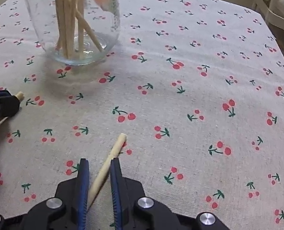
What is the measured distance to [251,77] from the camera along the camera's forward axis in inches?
7.37

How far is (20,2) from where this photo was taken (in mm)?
284

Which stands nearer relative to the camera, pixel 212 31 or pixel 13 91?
pixel 13 91

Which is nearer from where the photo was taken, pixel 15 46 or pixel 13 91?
pixel 13 91

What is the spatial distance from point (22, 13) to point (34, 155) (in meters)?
0.27

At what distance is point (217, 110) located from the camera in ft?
0.53

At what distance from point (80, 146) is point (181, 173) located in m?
0.07

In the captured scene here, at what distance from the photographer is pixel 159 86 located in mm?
172

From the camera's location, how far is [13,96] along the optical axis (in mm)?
140

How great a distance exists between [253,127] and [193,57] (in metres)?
0.09

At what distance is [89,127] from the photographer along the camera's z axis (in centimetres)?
14.7

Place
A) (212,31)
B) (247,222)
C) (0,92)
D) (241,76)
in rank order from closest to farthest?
(247,222) → (0,92) → (241,76) → (212,31)

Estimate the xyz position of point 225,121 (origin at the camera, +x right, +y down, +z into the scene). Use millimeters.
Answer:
(70, 5, 156)

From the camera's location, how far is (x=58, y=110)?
15.3 cm

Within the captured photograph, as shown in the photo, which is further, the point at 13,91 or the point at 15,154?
the point at 13,91

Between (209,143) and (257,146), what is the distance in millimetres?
46

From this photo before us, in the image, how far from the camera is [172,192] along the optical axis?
0.398 ft

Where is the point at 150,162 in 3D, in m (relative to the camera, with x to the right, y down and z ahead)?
(0.006, 0.032, 0.133)

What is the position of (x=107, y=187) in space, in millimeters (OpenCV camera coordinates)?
(-21, 47, 121)

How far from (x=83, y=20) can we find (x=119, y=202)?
0.460 ft

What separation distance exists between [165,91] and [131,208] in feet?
0.37

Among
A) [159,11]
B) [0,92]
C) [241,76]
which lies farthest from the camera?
[159,11]

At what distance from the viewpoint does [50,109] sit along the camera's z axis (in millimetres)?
153
